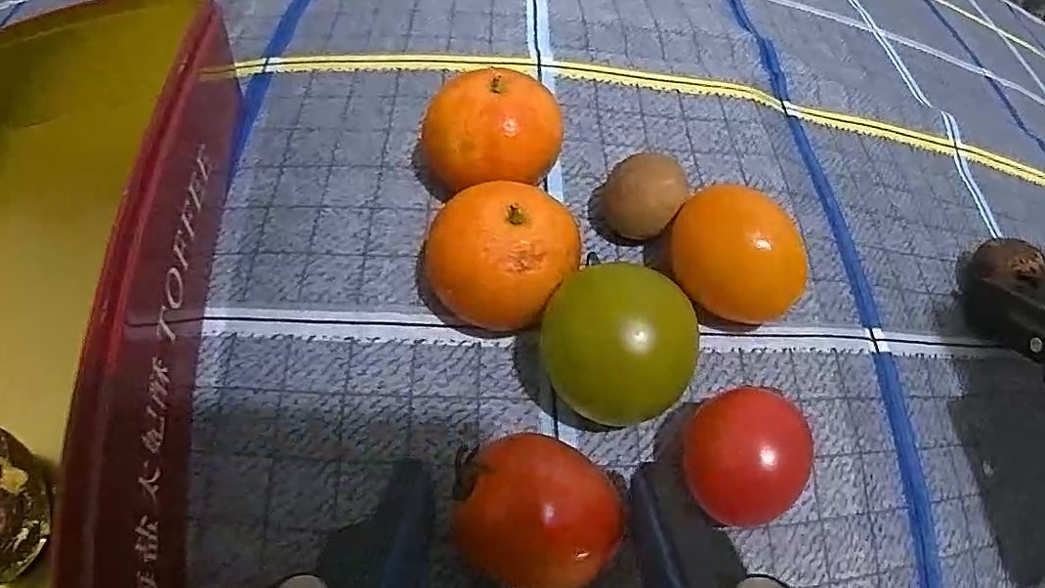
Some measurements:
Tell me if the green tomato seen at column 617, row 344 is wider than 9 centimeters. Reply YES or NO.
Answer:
NO
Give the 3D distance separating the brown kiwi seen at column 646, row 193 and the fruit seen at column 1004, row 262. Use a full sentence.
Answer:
In the real scene, the brown kiwi and the fruit are separated by 14.2 centimeters, point to point.
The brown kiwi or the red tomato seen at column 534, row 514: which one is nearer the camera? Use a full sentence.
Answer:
Between the red tomato seen at column 534, row 514 and the brown kiwi, the nearer to the camera turns out to be the red tomato.
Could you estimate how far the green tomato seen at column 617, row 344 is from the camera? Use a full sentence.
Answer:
Seen from the camera, the green tomato seen at column 617, row 344 lies at a depth of 12.1 centimeters.
